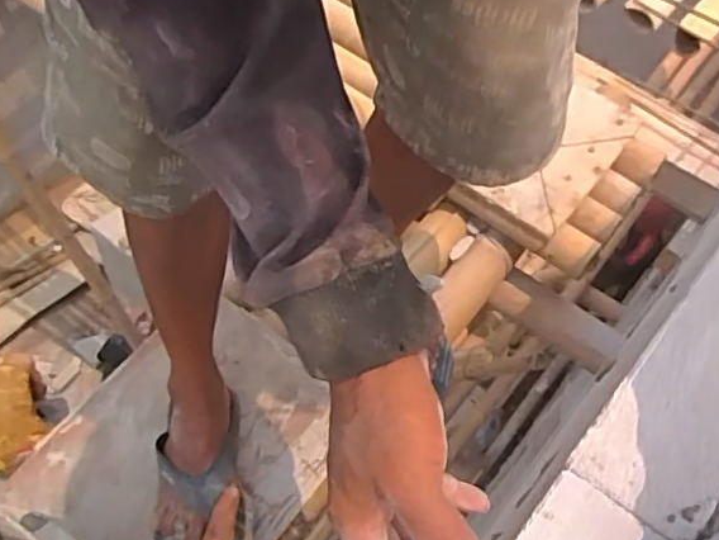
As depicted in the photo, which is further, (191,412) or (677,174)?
(677,174)

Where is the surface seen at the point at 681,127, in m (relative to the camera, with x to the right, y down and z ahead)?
(0.548, -0.236, 1.267)

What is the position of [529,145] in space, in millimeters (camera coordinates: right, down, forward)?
(136, -97, 595)

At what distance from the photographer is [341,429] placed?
1.039 ft

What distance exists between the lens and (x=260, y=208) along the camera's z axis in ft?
1.01

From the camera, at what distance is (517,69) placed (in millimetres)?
533

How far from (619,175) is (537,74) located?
51.7cm

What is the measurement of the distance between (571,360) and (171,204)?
2.059 ft

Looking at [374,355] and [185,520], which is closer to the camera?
[374,355]

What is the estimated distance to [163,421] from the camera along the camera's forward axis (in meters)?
0.87

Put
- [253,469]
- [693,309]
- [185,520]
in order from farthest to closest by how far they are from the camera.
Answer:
[253,469] > [185,520] > [693,309]

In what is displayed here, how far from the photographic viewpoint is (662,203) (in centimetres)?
127.1

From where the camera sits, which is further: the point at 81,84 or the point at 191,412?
the point at 191,412

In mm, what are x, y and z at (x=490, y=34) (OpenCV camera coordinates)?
(89, -157, 518)

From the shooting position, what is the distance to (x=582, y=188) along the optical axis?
976mm

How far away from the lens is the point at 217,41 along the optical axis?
0.961 feet

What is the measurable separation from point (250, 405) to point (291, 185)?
24.35 inches

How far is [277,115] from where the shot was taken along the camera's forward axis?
30.2 cm

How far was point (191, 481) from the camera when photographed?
743 mm

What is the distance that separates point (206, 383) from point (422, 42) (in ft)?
1.34

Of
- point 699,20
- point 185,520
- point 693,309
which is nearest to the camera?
point 693,309

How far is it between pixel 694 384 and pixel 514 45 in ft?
0.86

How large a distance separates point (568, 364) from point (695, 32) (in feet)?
2.07
